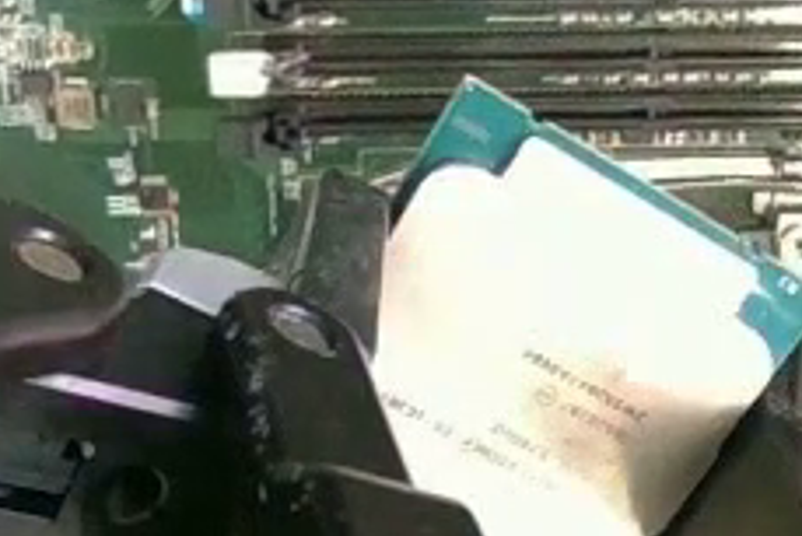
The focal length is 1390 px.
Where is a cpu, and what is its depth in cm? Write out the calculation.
Pixel: (583, 387)
Opposite edges: (386, 236), (696, 481)
Span in pixels = √((696 − 386)² + (481 − 236)²) = 395 px
True span ≈ 4.3 cm
Distance from the camera = focal length × true span / span in pixels = 1390 × 4.3 / 395 = 15.1 cm
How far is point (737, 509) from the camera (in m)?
0.144
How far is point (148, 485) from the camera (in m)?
0.109
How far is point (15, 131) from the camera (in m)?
0.241
